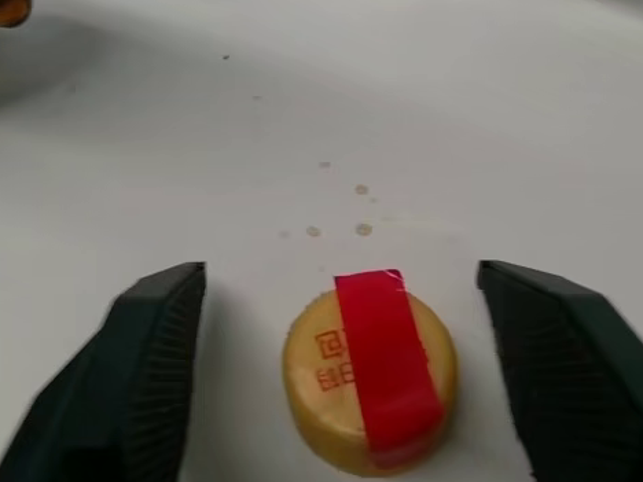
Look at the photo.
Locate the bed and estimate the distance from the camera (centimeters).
no bed visible
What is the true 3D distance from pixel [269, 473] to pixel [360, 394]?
2.3 cm
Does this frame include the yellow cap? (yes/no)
yes
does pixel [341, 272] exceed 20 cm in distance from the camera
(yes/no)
no
